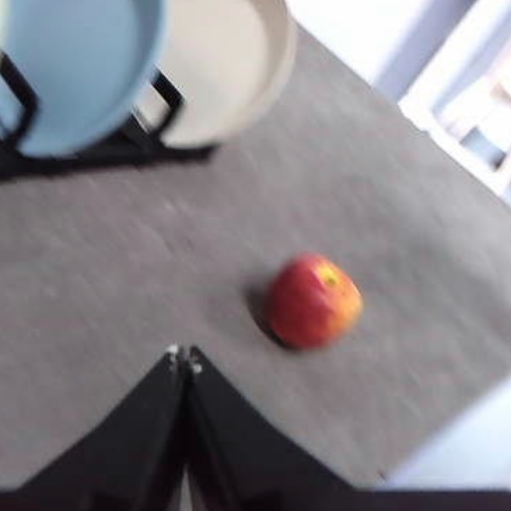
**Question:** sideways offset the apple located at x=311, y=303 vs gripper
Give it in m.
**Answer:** right 0.098

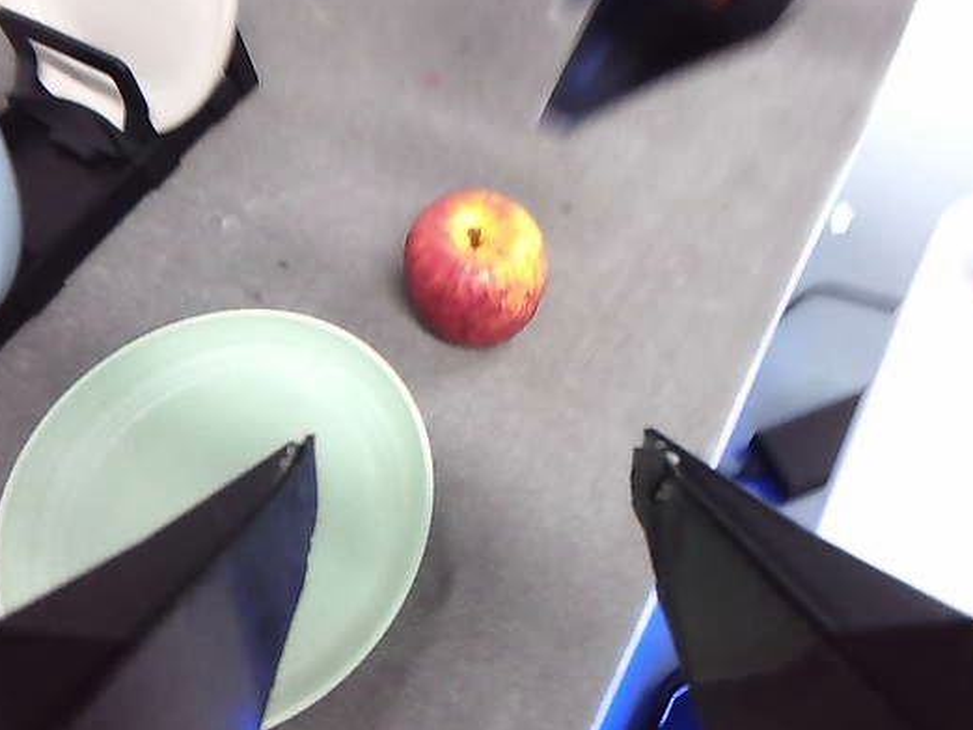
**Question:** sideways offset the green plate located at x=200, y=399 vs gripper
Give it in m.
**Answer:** left 0.143

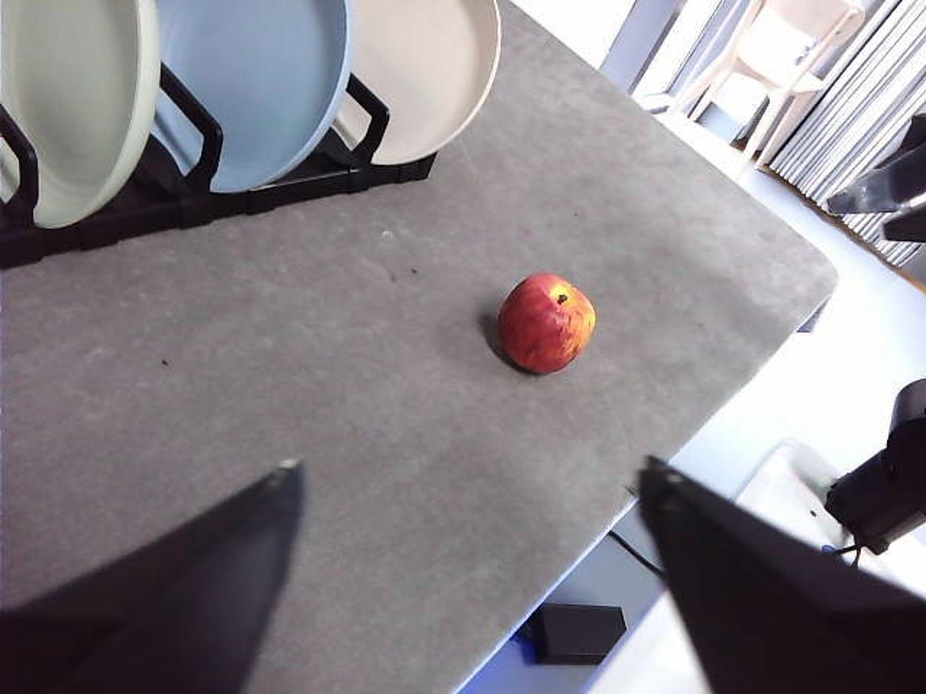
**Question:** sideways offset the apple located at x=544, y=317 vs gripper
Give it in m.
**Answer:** right 0.053

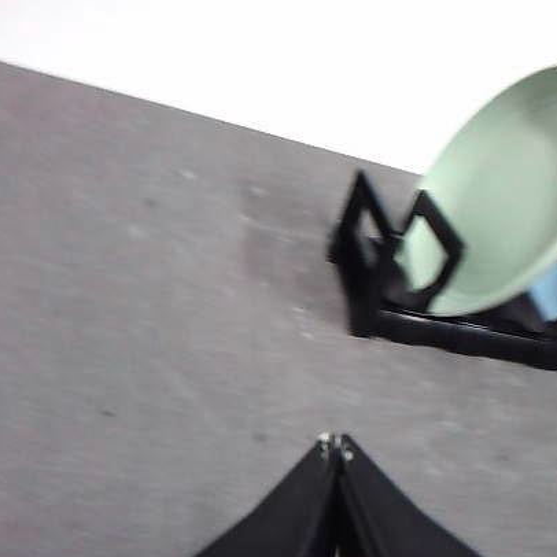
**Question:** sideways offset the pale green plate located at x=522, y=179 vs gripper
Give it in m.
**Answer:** right 0.140

